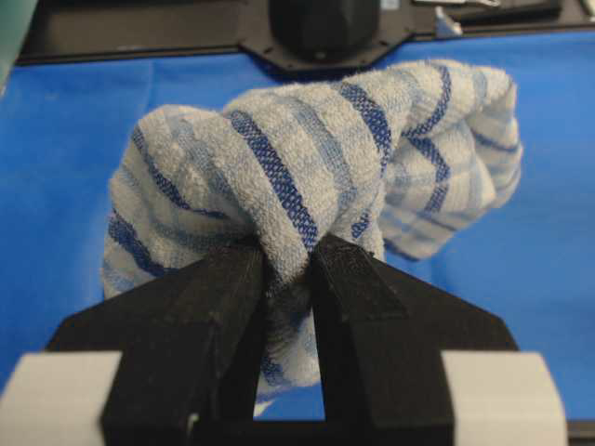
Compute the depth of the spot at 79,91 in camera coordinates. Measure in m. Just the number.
0.689

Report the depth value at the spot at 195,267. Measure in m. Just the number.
0.123

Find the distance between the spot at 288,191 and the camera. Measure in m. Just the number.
0.124

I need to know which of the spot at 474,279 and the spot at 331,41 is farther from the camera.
spot at 331,41

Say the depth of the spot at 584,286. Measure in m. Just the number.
0.473

